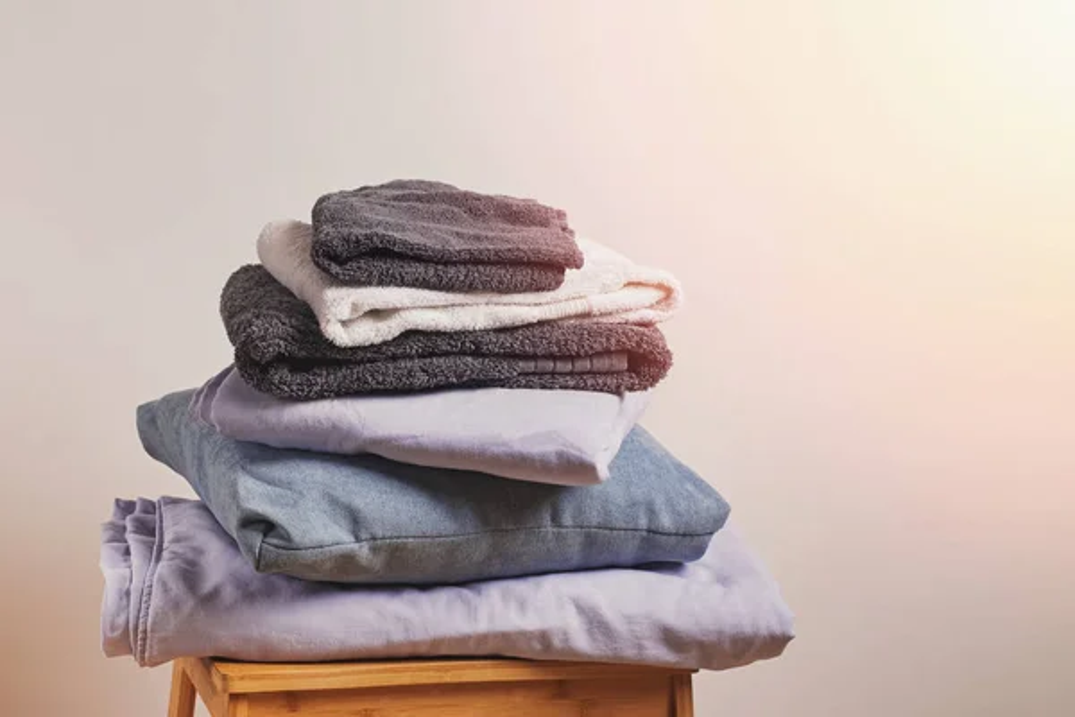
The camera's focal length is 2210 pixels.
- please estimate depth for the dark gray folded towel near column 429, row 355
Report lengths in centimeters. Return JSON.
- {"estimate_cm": 134.2}
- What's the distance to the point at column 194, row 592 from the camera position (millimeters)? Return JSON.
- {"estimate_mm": 1294}
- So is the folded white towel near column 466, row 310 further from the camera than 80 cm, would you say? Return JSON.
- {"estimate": true}
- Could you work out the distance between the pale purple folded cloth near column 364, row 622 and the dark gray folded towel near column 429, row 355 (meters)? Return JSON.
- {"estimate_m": 0.166}
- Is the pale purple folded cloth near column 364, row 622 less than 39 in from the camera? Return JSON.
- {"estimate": false}
